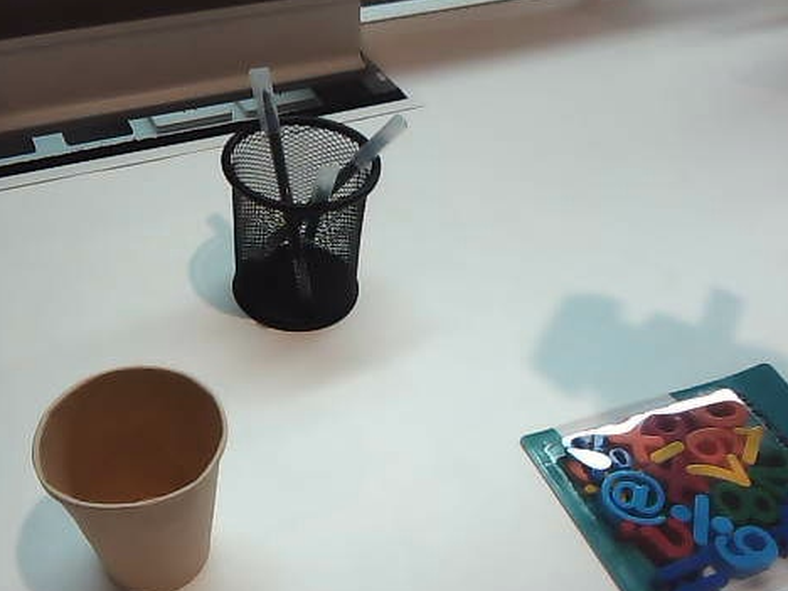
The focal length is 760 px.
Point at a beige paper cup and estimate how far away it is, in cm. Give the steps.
Location: (127, 450)
Opposite edges: (84, 382), (208, 548)
Span in pixels = √((208 − 84)² + (548 − 382)²) = 207 px
Real span ≈ 9.5 cm
Distance = focal length × real span ÷ span in pixels = 760 × 9.5 ÷ 207 = 34.9 cm
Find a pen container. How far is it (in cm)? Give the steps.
Location: (295, 248)
Opposite edges: (301, 118), (301, 329)
Span in pixels = 329 − 118 = 211 px
Real span ≈ 12.7 cm
Distance = focal length × real span ÷ span in pixels = 760 × 12.7 ÷ 211 = 45.7 cm
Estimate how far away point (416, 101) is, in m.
0.673
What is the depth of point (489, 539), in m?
0.391
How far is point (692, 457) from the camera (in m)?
0.417
